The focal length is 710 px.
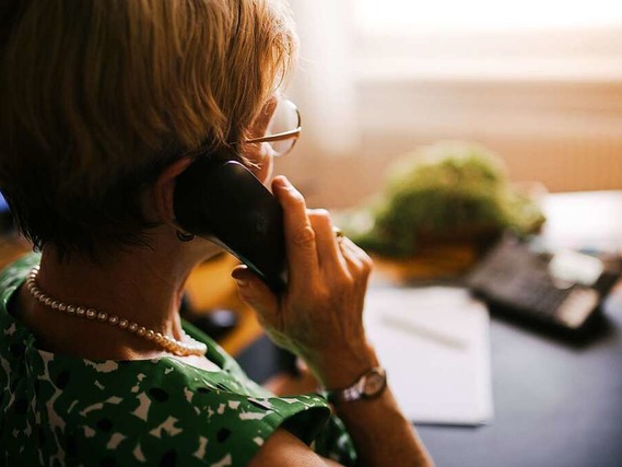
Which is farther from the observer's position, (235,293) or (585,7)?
(585,7)

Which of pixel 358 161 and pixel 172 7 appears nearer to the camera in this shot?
pixel 172 7

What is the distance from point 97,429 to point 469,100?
209cm

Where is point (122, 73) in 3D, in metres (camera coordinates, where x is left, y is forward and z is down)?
(0.16, 0.59, -0.13)

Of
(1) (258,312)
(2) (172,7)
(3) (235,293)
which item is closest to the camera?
(2) (172,7)

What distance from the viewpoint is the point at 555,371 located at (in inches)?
42.1

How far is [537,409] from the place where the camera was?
0.99m

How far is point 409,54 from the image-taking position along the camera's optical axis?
8.24ft

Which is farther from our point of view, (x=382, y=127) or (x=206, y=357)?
(x=382, y=127)

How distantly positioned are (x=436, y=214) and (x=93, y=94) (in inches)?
37.6

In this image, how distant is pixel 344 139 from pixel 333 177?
6.7 inches

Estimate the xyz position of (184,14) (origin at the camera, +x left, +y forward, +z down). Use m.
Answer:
(0.11, 0.61, -0.19)

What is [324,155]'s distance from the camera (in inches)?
103

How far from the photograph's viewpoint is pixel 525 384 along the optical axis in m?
1.04

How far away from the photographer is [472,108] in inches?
97.3

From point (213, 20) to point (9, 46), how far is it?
0.18 m

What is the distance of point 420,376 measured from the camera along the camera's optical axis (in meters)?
1.08

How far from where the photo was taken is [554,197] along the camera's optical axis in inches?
65.8

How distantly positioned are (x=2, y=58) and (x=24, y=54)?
3 cm

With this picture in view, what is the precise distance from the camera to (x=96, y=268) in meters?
0.73

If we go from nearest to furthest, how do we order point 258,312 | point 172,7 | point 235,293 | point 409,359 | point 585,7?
1. point 172,7
2. point 258,312
3. point 409,359
4. point 235,293
5. point 585,7

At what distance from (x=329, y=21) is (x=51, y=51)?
1907 mm

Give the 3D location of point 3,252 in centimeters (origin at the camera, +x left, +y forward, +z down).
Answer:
(65, 151, 4)
